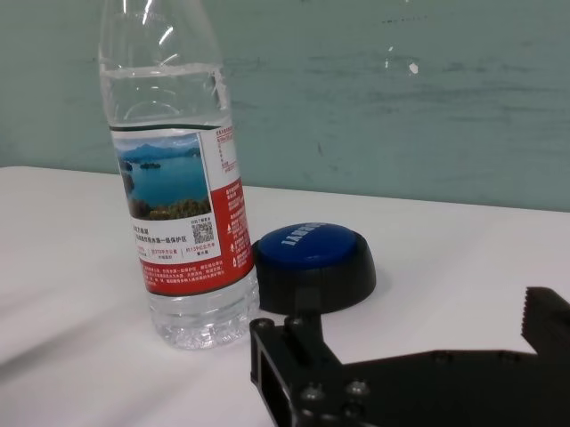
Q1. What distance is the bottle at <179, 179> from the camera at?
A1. Roughly 26.7 cm from the viewpoint.

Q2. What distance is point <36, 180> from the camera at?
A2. Roughly 80.1 cm from the viewpoint.

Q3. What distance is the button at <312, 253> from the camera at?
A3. Roughly 33.1 cm from the viewpoint.

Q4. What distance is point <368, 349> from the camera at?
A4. Roughly 29.0 cm from the viewpoint.

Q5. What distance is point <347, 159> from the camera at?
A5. Roughly 56.5 cm from the viewpoint.

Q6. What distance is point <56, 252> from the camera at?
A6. Roughly 49.1 cm from the viewpoint.

